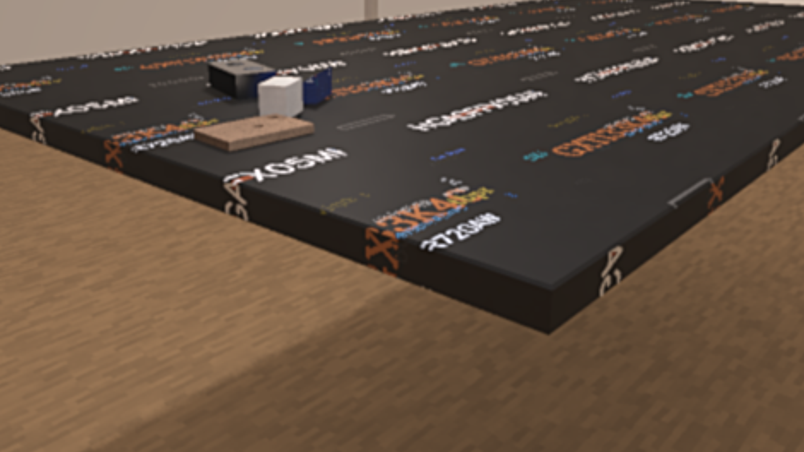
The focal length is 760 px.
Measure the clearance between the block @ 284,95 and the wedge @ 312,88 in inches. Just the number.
1.4
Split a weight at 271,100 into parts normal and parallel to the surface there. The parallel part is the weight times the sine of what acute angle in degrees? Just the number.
90
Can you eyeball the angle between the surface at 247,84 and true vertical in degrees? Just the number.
0
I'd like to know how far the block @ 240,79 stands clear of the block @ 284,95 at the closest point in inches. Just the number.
2.6
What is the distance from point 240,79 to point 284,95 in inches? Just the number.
4.6
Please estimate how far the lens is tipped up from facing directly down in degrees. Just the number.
68
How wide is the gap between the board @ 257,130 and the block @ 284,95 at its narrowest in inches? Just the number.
0.2
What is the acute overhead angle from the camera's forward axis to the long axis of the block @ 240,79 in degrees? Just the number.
32
